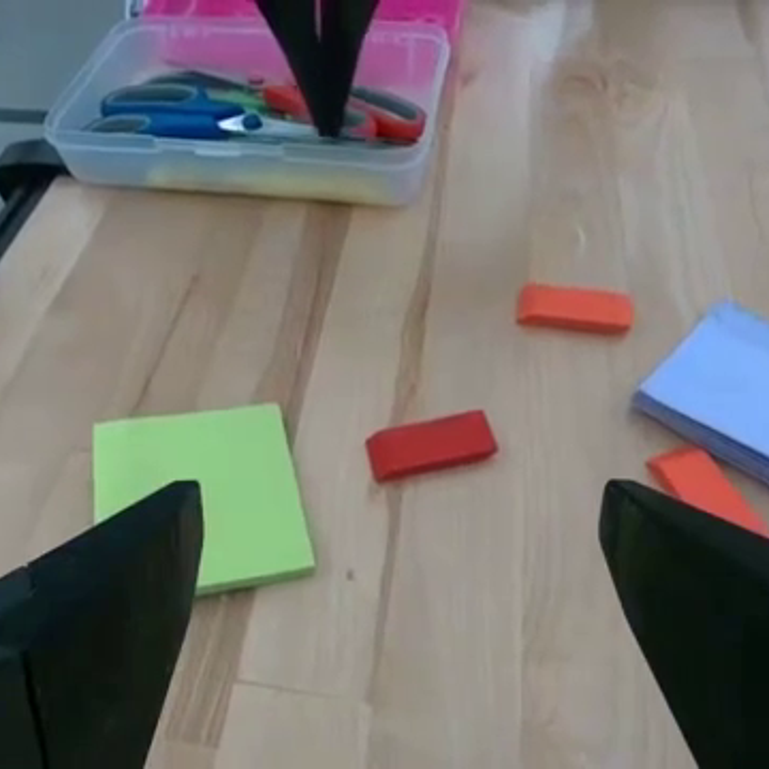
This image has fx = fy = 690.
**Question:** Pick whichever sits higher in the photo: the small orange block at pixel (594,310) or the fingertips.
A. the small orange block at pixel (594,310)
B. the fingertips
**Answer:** A

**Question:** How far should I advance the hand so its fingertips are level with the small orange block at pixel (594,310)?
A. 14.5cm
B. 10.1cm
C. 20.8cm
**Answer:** C

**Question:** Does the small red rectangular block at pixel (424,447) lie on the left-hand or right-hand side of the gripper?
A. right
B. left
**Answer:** A

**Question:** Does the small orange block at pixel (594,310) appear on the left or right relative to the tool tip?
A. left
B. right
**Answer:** B

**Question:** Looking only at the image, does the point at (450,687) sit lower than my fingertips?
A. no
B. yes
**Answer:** B

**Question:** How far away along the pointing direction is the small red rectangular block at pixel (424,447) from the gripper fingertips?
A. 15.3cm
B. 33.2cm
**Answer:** A

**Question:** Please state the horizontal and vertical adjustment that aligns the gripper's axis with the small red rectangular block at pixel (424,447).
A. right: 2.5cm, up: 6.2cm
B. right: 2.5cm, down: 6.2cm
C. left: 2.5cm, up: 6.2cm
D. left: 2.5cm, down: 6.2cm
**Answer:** B

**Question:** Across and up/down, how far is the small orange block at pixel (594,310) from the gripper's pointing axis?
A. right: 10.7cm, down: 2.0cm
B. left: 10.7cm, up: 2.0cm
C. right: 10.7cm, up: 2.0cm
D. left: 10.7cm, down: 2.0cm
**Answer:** A

